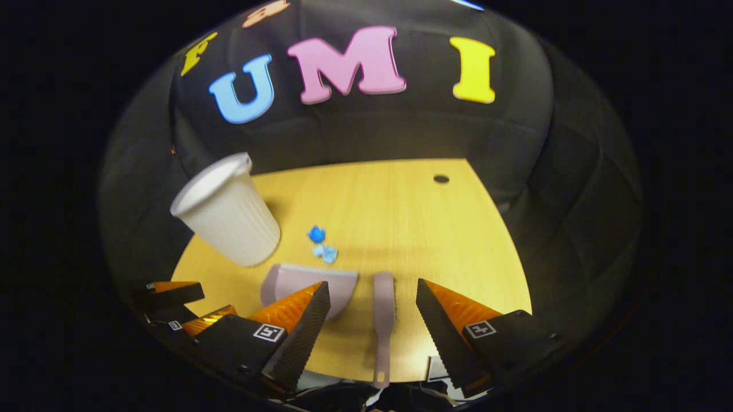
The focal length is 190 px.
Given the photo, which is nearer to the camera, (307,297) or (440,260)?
(307,297)

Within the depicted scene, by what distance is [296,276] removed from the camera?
0.371 meters

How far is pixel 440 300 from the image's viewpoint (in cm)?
10.8

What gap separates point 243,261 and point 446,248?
499mm

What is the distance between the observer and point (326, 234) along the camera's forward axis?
46.7 cm

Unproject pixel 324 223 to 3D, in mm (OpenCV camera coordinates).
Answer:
(-118, 40, 498)

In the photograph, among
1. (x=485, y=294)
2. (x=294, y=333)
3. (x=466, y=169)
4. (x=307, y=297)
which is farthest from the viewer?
(x=466, y=169)

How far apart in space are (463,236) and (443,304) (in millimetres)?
355

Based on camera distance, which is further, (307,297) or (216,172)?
(216,172)

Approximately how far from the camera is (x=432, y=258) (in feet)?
1.232

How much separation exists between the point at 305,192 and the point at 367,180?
22.6 centimetres

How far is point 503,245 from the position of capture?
0.361m

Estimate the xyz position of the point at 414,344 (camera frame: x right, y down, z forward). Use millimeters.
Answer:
(84, 275, 239)

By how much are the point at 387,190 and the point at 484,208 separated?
31.2 cm

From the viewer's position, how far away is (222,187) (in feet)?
0.798

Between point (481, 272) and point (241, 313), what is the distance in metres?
0.569

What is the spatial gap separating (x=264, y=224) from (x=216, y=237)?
0.429 feet

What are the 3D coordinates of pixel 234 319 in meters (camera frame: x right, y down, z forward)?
(-0.073, 0.068, 0.062)

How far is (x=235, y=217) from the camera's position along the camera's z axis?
11.62 inches

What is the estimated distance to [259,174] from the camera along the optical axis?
797 millimetres

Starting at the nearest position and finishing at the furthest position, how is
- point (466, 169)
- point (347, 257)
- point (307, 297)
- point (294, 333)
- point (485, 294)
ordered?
point (294, 333) → point (307, 297) → point (485, 294) → point (347, 257) → point (466, 169)

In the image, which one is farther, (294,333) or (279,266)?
(279,266)

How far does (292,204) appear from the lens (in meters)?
0.585
